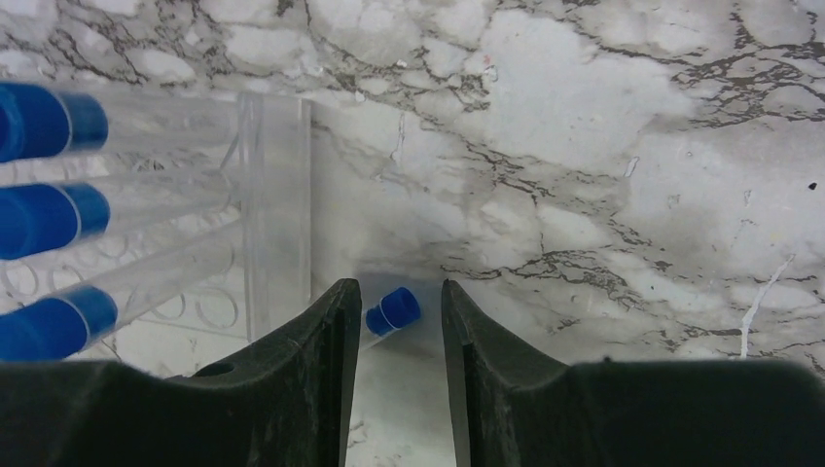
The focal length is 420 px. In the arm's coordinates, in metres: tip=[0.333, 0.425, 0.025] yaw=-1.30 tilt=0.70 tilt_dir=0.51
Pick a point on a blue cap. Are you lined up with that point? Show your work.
Blue cap: at (396, 310)
Where the gripper would land if lowered vertically: (401, 286)
Offset right in the picture: about -0.001 m
Offset up in the picture: about -0.007 m
Picture right, in the arm's axes = (cos(yaw), sin(yaw)) = (cos(-1.30), sin(-1.30)) = (0.267, -0.964)
Picture up, in the arm's axes = (-sin(yaw), cos(yaw)) = (0.964, 0.267)
Move = offset right * picture right + offset up * picture up = -0.001 * (0.267, -0.964) + (-0.007) * (0.964, 0.267) = (-0.007, -0.001) m
Goal = tip + move = (0.333, 0.425) + (-0.007, -0.001) = (0.326, 0.424) m
Length of the move = sqrt((-0.007)^2 + (-0.001)^2) = 0.007 m
Lined up (within 0.02 m)? 0.007 < 0.02, so yes
